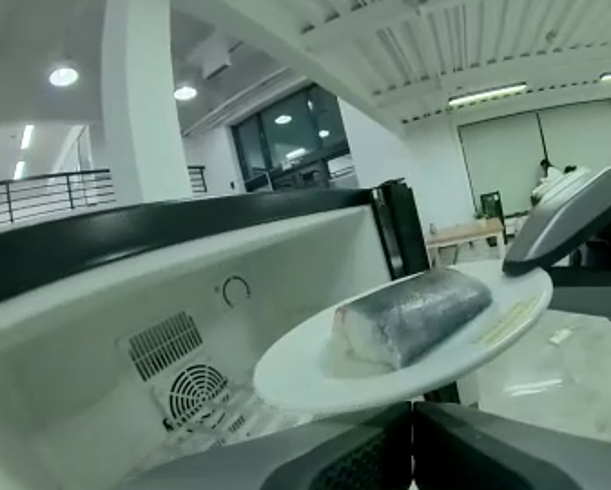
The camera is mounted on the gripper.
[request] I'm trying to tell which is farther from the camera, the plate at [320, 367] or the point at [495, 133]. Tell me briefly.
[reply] That's the point at [495, 133].
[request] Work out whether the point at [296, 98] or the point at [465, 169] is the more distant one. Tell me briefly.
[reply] The point at [296, 98] is more distant.
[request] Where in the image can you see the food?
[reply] [412, 318]
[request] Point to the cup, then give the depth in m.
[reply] I can't find the cup in this picture.
